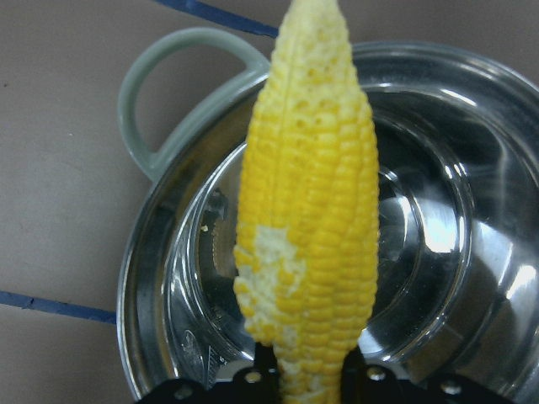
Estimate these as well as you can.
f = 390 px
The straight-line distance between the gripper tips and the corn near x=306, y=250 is 56 mm.
